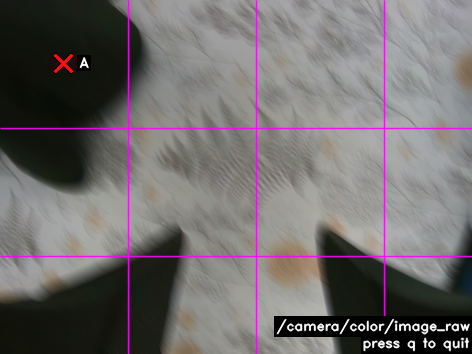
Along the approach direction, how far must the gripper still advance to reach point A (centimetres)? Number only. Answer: 16.3
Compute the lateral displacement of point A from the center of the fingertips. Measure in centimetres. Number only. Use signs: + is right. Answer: -15.6
